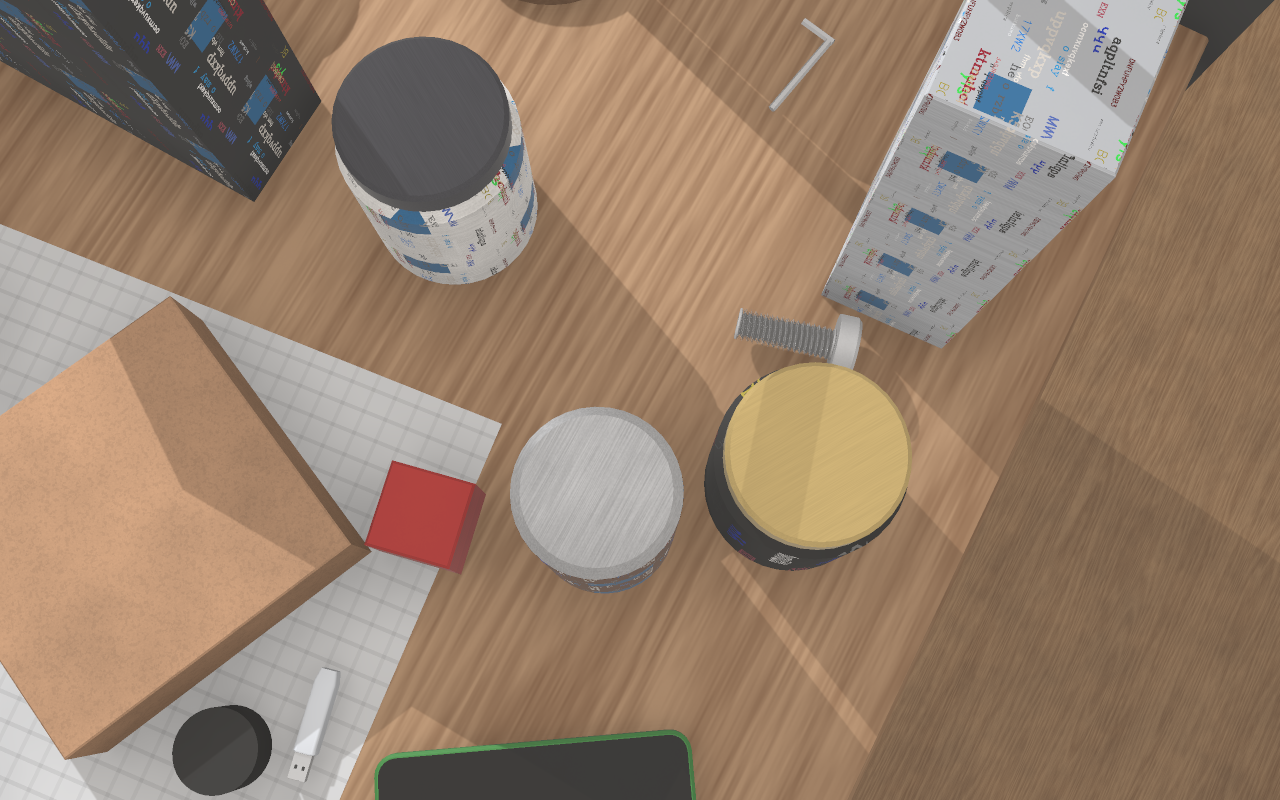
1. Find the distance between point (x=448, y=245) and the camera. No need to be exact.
around 53cm
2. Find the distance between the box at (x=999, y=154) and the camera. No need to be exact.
around 39cm
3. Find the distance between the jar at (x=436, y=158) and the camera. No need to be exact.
around 49cm
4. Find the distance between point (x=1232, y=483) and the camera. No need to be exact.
around 121cm
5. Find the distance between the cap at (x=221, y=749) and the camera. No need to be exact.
around 53cm
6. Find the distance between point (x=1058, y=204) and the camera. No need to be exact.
around 41cm
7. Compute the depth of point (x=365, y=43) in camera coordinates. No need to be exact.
around 62cm
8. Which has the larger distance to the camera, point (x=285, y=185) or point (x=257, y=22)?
point (x=285, y=185)
